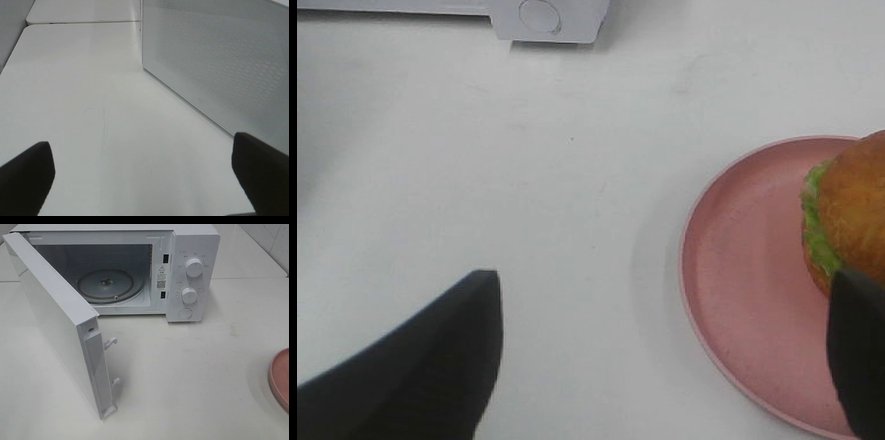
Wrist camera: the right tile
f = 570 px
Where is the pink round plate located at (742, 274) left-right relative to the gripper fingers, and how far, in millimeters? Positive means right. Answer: 55
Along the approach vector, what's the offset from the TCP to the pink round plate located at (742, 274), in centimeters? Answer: 22.7
